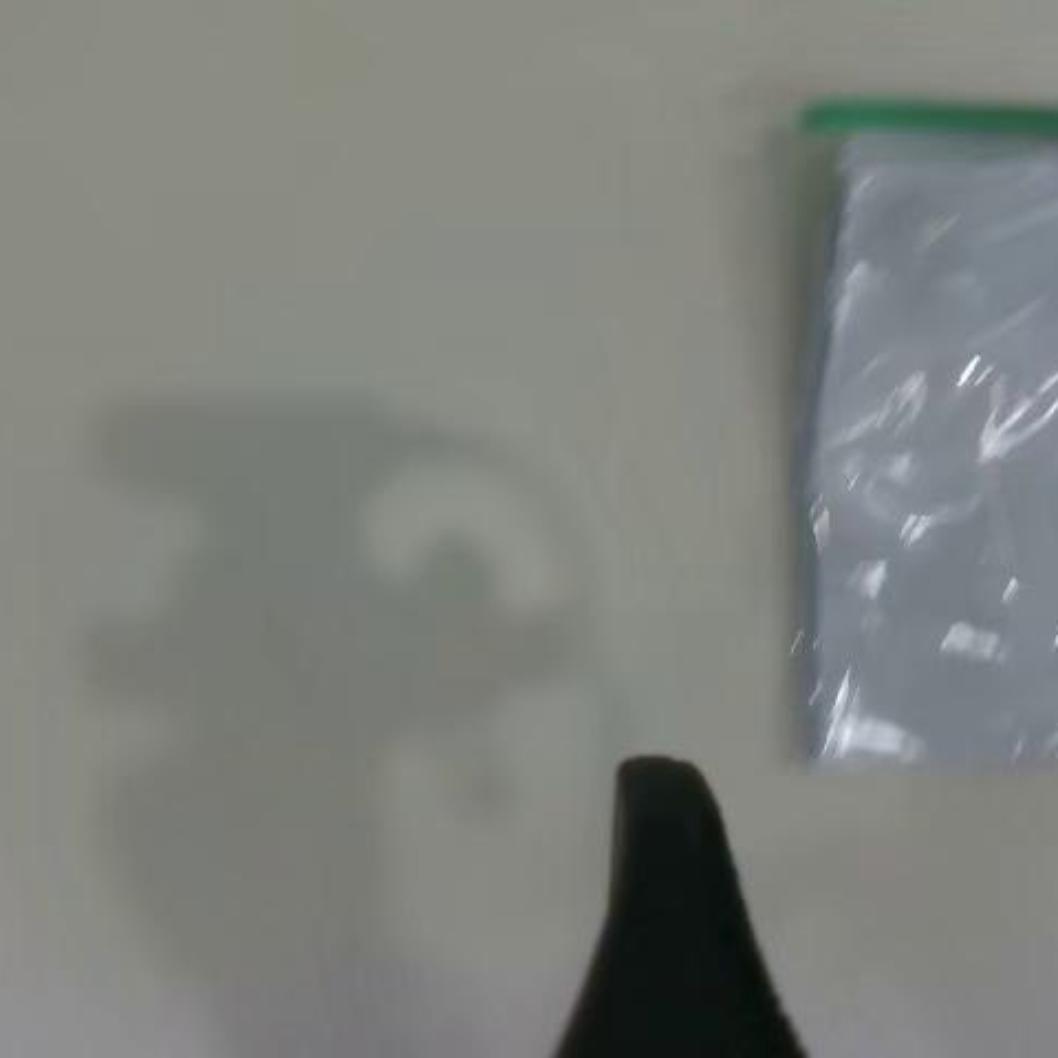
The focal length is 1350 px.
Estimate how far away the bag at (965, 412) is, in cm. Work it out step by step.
Actual size ≈ 24.0 cm
Edges: (965, 104), (965, 768)
Size in pixels = 768 - 104 = 664 px
Distance from the camera = focal length · actual size / size in pixels = 1350 · 24.0 / 664 = 48.8 cm
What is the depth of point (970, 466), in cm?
49.1
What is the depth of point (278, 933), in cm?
47.4
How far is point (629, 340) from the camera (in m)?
0.479
